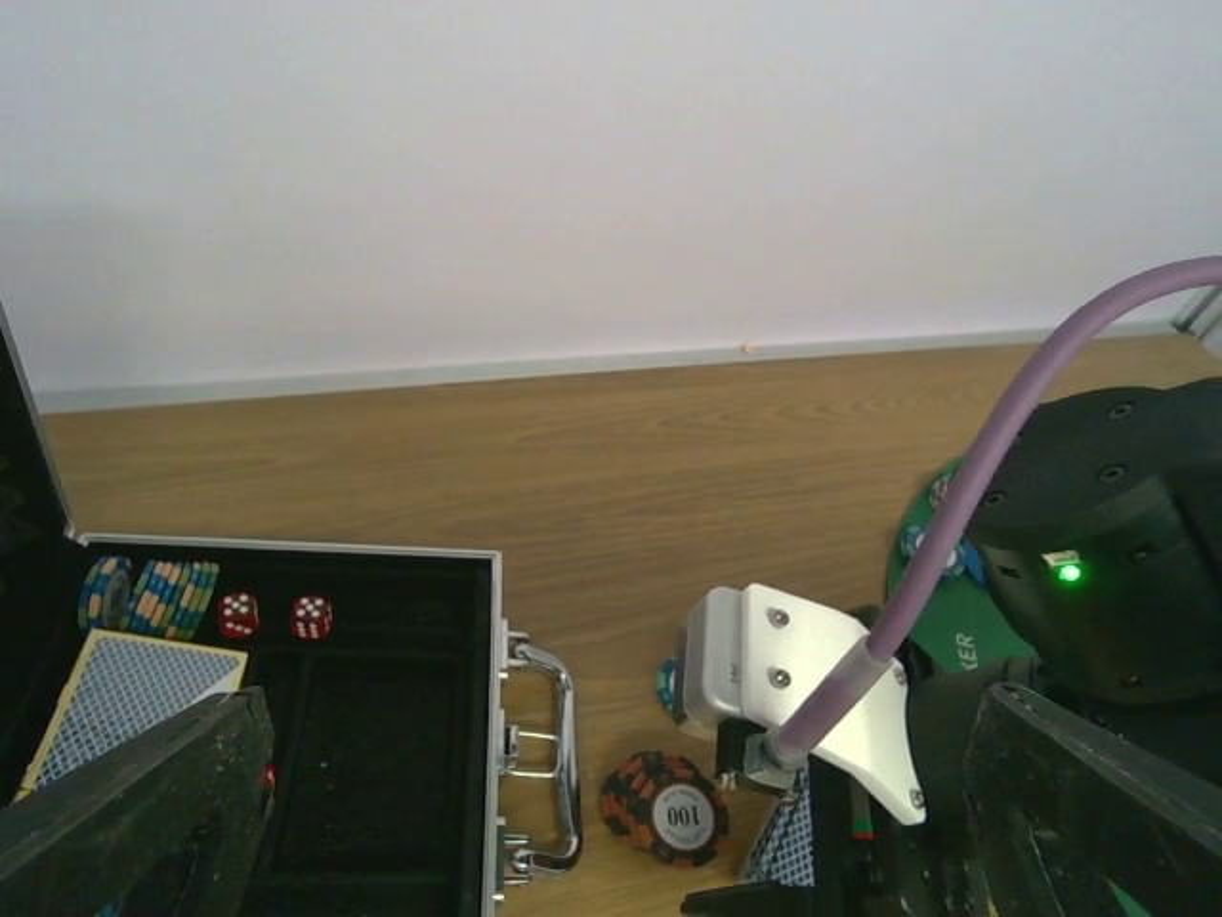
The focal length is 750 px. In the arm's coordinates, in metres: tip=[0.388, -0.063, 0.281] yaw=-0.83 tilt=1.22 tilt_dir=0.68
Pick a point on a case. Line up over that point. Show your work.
Case: pixel (396, 744)
Spot straight below the gripper: below the picture
Gap right in the picture ≈ -0.056 m
Gap up in the picture ≈ 0.107 m
Picture right, in the arm's axes = (cos(yaw), sin(yaw)) = (cos(-0.83), sin(-0.83)) = (0.675, -0.738)
Picture up, in the arm's axes = (-sin(yaw), cos(yaw)) = (0.738, 0.675)
Move = gap right × picture right + gap up × picture up = -0.056 × (0.675, -0.738) + 0.107 × (0.738, 0.675) = (0.041, 0.114) m
Target = tip + move = (0.388, -0.063) + (0.041, 0.114) = (0.429, 0.051) m
Length of the move = √(0.041² + 0.114²) = 0.121 m
Lined up before moving (within 0.02 m)? 0.121 ≥ 0.02, so no
